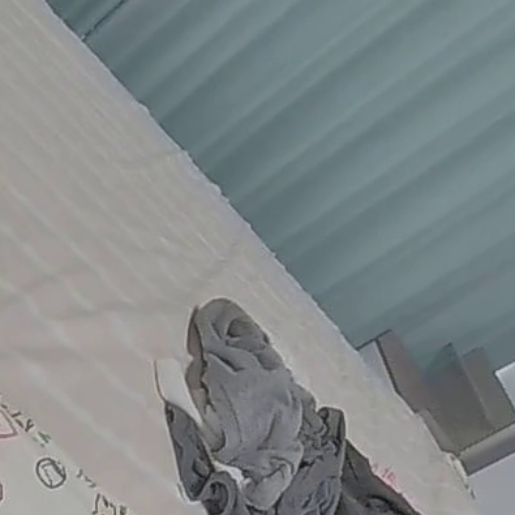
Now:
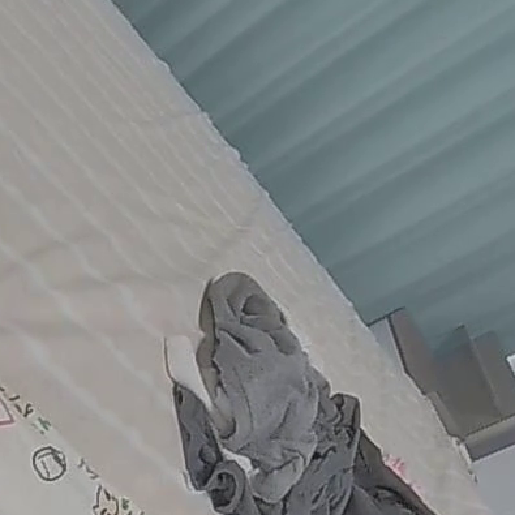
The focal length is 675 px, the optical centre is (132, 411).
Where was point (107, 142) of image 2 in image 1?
[92, 183]
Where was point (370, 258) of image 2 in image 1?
[355, 283]
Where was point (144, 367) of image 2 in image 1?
[136, 387]
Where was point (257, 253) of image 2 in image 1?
[241, 282]
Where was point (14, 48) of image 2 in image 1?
[2, 99]
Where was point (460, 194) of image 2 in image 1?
[438, 215]
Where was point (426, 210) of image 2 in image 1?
[406, 233]
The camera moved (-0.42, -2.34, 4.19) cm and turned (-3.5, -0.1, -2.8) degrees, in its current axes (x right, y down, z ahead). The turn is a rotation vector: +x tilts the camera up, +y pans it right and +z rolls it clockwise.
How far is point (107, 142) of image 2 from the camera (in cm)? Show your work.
Match in image 1: (92, 183)
Lens distortion: too large to triangulate
Estimated depth ~ 81.5 cm
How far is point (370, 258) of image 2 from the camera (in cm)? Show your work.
Match in image 1: (355, 283)
Lens distortion: too large to triangulate
Estimated depth ~ 185.5 cm
